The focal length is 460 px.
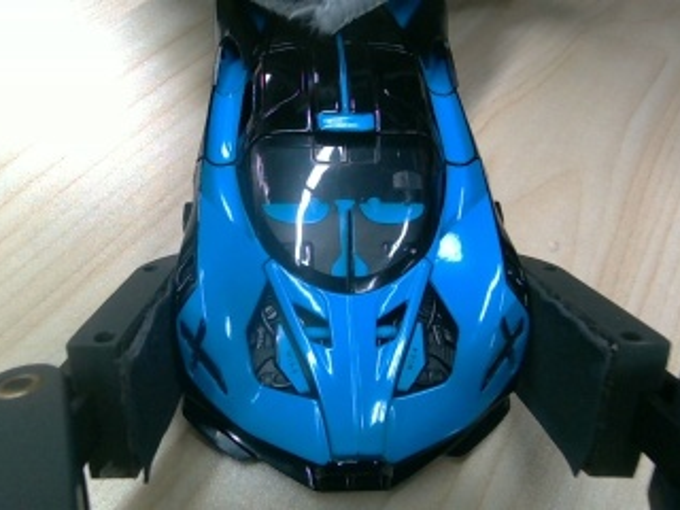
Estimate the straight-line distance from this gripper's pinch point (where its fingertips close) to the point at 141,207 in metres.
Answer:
0.058

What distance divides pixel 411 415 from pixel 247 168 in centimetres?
5.2

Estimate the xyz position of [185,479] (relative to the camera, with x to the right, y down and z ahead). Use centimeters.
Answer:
(-3.1, 4.5, 8.9)

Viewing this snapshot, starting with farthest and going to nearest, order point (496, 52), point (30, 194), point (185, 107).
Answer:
point (496, 52) > point (185, 107) > point (30, 194)

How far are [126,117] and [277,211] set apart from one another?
3.35 inches

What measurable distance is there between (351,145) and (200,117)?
0.073 meters

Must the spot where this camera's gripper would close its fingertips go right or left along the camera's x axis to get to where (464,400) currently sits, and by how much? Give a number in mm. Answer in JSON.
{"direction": "right", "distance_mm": 20}

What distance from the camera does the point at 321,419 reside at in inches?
2.82

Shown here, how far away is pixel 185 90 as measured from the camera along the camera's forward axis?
0.477ft

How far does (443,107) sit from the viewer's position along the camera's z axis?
100mm

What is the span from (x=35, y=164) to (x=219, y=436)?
0.099m

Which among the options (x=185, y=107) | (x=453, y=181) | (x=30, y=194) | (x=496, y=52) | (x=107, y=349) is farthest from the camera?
(x=496, y=52)

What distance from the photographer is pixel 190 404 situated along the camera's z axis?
7.8 cm

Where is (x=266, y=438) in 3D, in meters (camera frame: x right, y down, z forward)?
(-0.011, 0.029, 0.071)

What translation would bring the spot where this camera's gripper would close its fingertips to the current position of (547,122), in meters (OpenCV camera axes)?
(0.065, -0.049, 0.035)

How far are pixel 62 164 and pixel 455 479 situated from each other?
12.9 cm

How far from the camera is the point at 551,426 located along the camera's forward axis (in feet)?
0.255

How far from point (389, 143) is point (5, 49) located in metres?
0.148

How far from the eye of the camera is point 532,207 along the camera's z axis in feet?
0.432

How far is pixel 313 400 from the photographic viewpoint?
0.072 m

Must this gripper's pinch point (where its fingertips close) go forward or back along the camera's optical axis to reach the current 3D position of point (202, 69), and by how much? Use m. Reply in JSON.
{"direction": "forward", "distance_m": 0.037}

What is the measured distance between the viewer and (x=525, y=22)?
6.92 inches

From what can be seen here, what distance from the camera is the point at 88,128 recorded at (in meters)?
0.134

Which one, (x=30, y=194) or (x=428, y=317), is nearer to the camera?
(x=428, y=317)

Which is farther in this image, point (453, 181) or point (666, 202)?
point (666, 202)

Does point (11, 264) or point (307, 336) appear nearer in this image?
point (307, 336)

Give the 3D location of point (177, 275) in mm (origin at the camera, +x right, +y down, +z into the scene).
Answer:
(-29, 4, 79)
